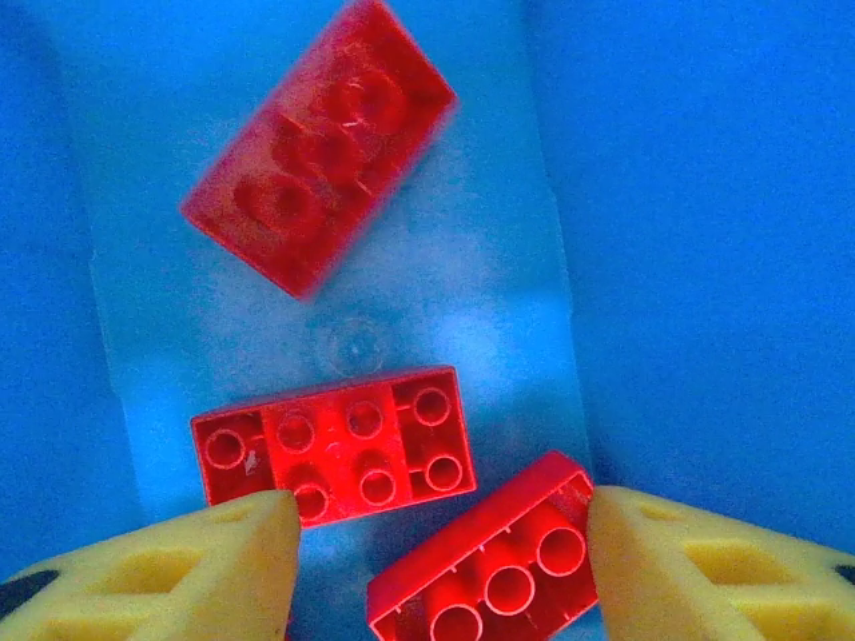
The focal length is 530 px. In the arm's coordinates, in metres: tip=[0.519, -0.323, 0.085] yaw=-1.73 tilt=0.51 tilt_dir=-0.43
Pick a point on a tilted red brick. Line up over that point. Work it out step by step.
Tilted red brick: at (480, 574)
Spot straight below the gripper: (420, 474)
Gap right in the image ~ 0.014 m
Gap up in the image ~ -0.024 m
Image right, in the arm's axes = (cos(yaw), sin(yaw)) = (cos(-1.73), sin(-1.73)) = (-0.159, -0.987)
Image up, in the arm's axes = (-sin(yaw), cos(yaw)) = (0.987, -0.159)
Move = gap right * image right + gap up * image up = 0.014 * (-0.159, -0.987) + (-0.024) * (0.987, -0.159) = (-0.026, -0.010) m
Goal = tip + move = (0.519, -0.323) + (-0.026, -0.010) = (0.493, -0.333) m
Distance to move = sqrt((-0.026)**2 + (-0.010)**2) = 0.028 m
Lined up before moving (within 0.02 m)? 0.028 >= 0.02, so no
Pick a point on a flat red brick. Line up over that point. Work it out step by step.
Flat red brick: at (334, 448)
Spot straight below the gripper: (420, 474)
Gap right in the image ~ -0.020 m
Gap up in the image ~ 0.007 m
Image right, in the arm's axes = (cos(yaw), sin(yaw)) = (cos(-1.73), sin(-1.73)) = (-0.159, -0.987)
Image up, in the arm's axes = (-sin(yaw), cos(yaw)) = (0.987, -0.159)
Move = gap right * image right + gap up * image up = -0.020 * (-0.159, -0.987) + 0.007 * (0.987, -0.159) = (0.010, 0.019) m
Goal = tip + move = (0.519, -0.323) + (0.010, 0.019) = (0.529, -0.304) m
Distance to move = sqrt(0.010**2 + 0.019**2) = 0.021 m
Lined up before moving (within 0.02 m)? 0.021 >= 0.02, so no
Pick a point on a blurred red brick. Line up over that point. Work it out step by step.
Blurred red brick: at (318, 147)
Spot straight below the gripper: (420, 474)
Gap right in the image ~ -0.025 m
Gap up in the image ~ 0.079 m
Image right, in the arm's axes = (cos(yaw), sin(yaw)) = (cos(-1.73), sin(-1.73)) = (-0.159, -0.987)
Image up, in the arm's axes = (-sin(yaw), cos(yaw)) = (0.987, -0.159)
Move = gap right * image right + gap up * image up = -0.025 * (-0.159, -0.987) + 0.079 * (0.987, -0.159) = (0.082, 0.012) m
Goal = tip + move = (0.519, -0.323) + (0.082, 0.012) = (0.601, -0.311) m
Distance to move = sqrt(0.082**2 + 0.012**2) = 0.083 m
Lined up before moving (within 0.02 m)? 0.083 >= 0.02, so no
